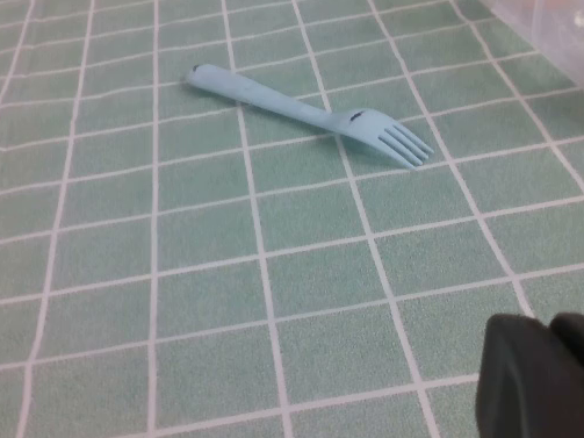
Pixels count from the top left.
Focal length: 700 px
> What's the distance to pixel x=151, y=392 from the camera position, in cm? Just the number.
25
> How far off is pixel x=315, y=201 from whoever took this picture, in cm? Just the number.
32
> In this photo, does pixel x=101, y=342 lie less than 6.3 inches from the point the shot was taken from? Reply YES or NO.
NO
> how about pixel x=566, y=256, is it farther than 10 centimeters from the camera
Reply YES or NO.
YES
